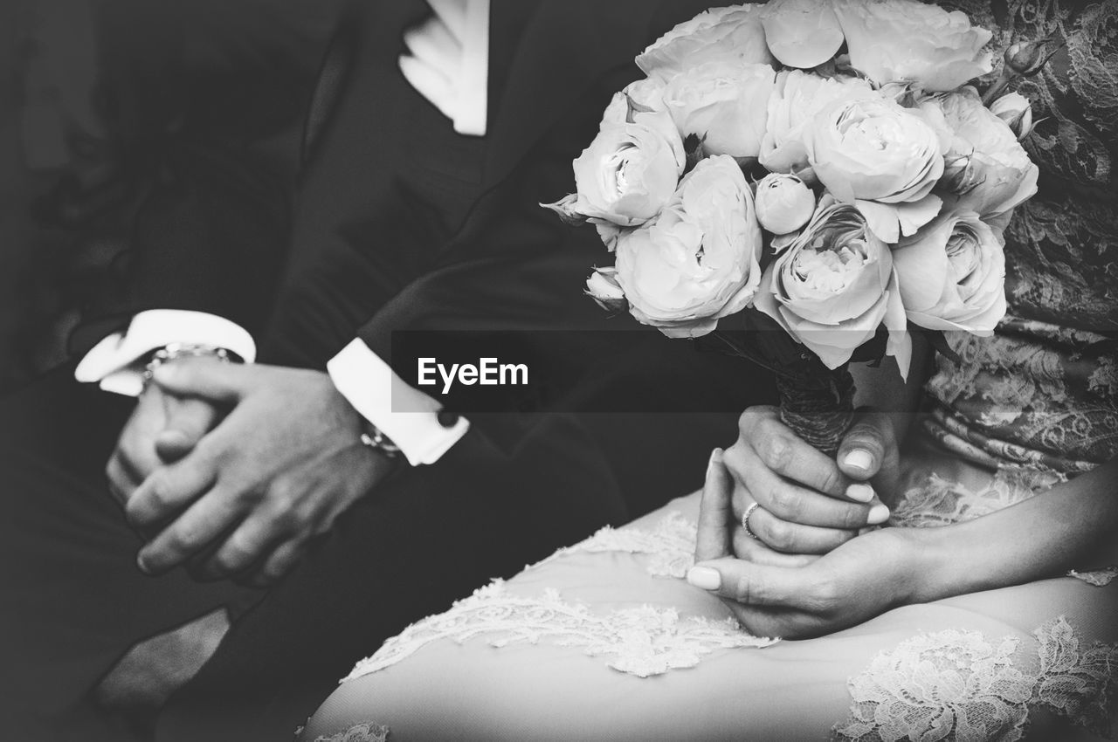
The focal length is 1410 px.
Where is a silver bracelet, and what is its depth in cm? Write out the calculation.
Pixel: (184, 352)
Opposite edges: (144, 367), (235, 353)
Apparent size = sqrt((235 - 144)^2 + (367 - 353)^2) = 92 px
Physical size: about 5.1 cm
Distance = focal length * physical size / apparent size = 1410 * 5.1 / 92 = 78.2 cm
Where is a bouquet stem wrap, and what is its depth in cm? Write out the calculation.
Pixel: (818, 407)
Opposite edges: (802, 375), (838, 451)
Apparent size = sqrt((838 - 802)^2 + (451 - 375)^2) = 84 px
Physical size: about 4.0 cm
Distance = focal length * physical size / apparent size = 1410 * 4.0 / 84 = 67.1 cm
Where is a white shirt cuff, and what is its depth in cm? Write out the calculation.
Pixel: (155, 336)
Opposite edges: (74, 370), (239, 326)
Apparent size = sqrt((239 - 74)^2 + (370 - 326)^2) = 171 px
Physical size: about 9.4 cm
Distance = focal length * physical size / apparent size = 1410 * 9.4 / 171 = 77.5 cm
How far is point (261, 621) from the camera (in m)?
0.80
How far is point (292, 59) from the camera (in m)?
0.76
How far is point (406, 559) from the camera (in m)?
0.81
